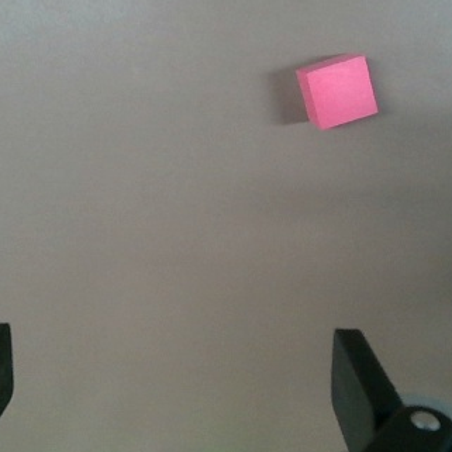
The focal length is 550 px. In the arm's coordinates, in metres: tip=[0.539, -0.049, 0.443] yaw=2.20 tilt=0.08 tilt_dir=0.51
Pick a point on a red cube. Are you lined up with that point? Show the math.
Red cube: pixel (338, 92)
Going straight down, the gripper lands at: (201, 142)
Error right in the image ≈ 0.136 m
Error up in the image ≈ 0.057 m
Image right, in the arm's axes = (cos(yaw), sin(yaw)) = (cos(2.20), sin(2.20)) = (-0.589, 0.808)
Image up, in the arm's axes = (-sin(yaw), cos(yaw)) = (-0.808, -0.589)
Move = error right · image right + error up · image up = 0.136 · (-0.589, 0.808) + 0.057 · (-0.808, -0.589) = (-0.126, 0.076) m
Goal = tip + move = (0.539, -0.049) + (-0.126, 0.076) = (0.413, 0.027) m
Length of the move = √((-0.126)² + 0.076²) = 0.147 m
Lined up (within 0.02 m)? 0.147 ≥ 0.02, so no
